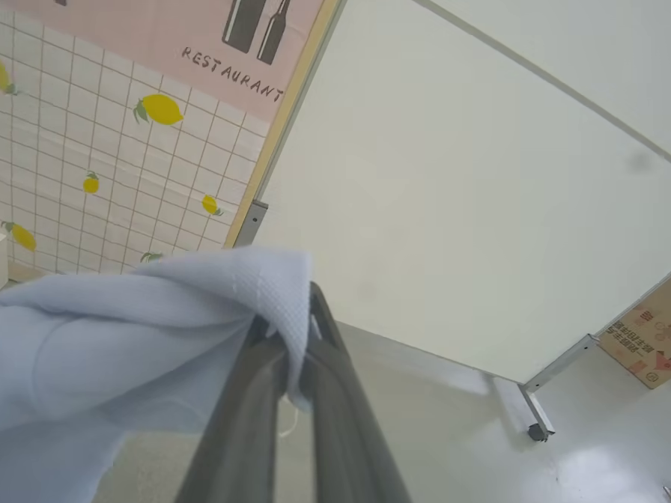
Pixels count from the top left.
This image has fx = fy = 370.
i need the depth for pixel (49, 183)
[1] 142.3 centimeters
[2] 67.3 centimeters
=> 2
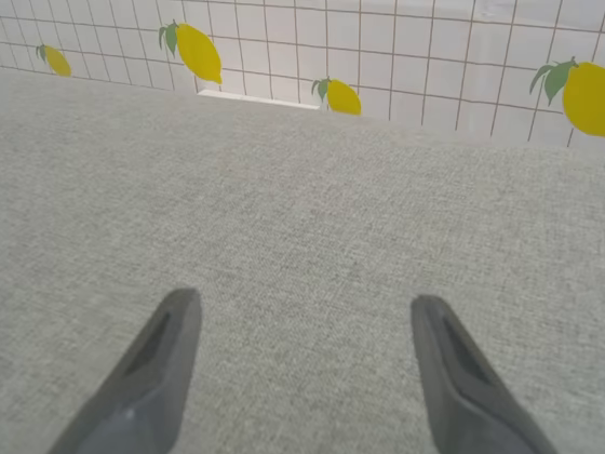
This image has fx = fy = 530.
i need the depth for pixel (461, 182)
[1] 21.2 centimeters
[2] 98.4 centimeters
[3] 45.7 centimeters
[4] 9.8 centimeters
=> 1
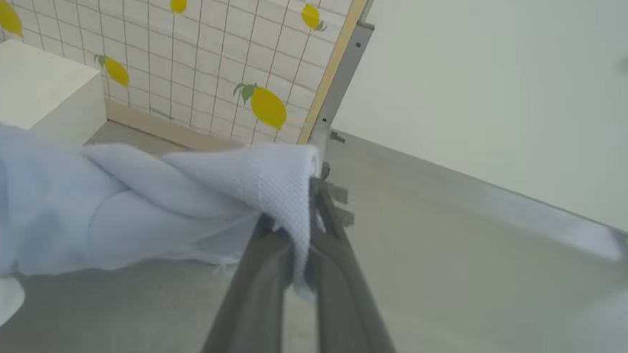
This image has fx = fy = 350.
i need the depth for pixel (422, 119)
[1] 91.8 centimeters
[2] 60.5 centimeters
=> 1
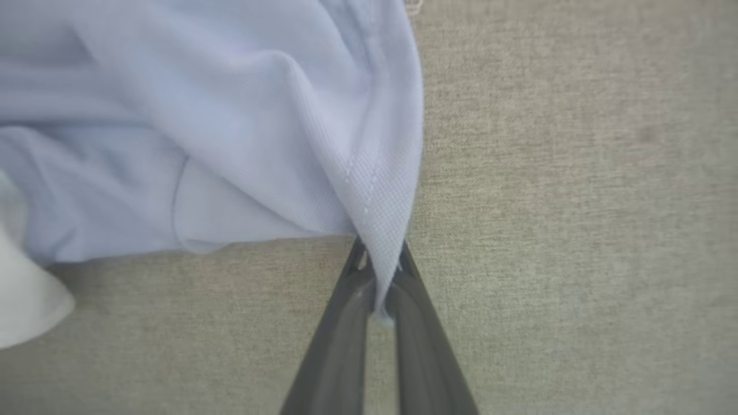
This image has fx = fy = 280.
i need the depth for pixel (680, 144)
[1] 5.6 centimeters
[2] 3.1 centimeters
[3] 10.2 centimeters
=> 3
